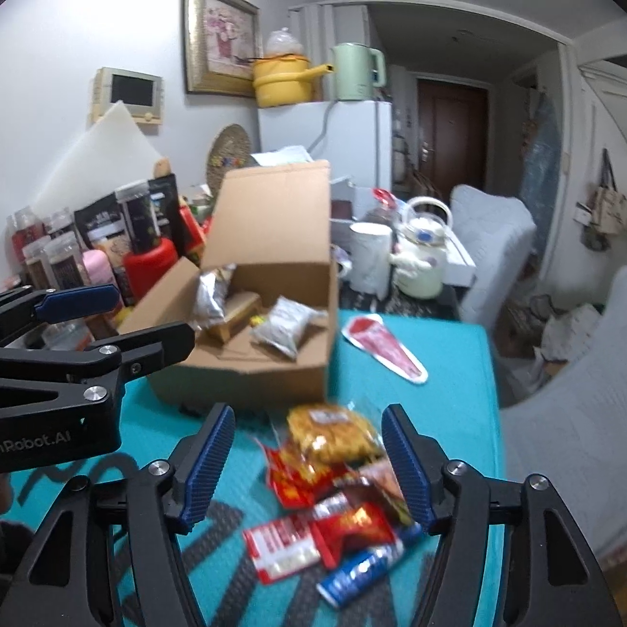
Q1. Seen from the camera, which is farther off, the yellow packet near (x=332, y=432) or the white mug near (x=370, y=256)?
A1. Of the yellow packet near (x=332, y=432) and the white mug near (x=370, y=256), the more remote from the camera is the white mug.

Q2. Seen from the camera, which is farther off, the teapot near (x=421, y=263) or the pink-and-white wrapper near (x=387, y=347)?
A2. Of the teapot near (x=421, y=263) and the pink-and-white wrapper near (x=387, y=347), the more remote from the camera is the teapot.

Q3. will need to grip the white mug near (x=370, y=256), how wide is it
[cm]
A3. Side to side, the width of the white mug near (x=370, y=256) is about 7.6 centimeters.

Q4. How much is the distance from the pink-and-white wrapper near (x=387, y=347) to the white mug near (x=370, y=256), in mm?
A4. The Euclidean distance from the pink-and-white wrapper near (x=387, y=347) to the white mug near (x=370, y=256) measures 202 millimeters.

